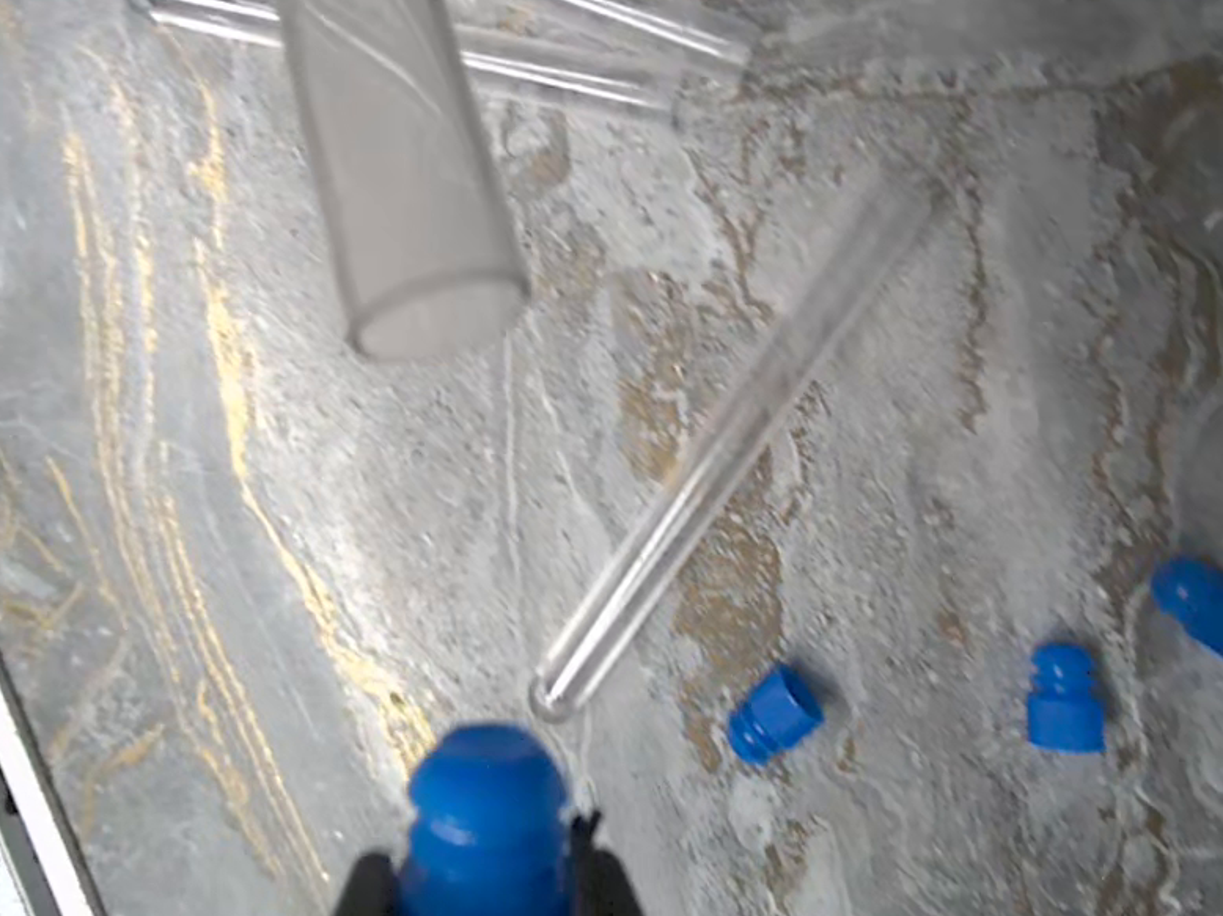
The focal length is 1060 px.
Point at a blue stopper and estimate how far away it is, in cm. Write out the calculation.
Location: (488, 910)
Edge pixels: (400, 896), (569, 892)
Size in pixels = √((569 - 400)² + (896 - 892)²) = 169 px
True size ≈ 1.4 cm
Distance = focal length × true size / size in pixels = 1060 × 1.4 / 169 = 8.8 cm
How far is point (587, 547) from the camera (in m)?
0.268
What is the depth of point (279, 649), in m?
0.282
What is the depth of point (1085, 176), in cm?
24.6
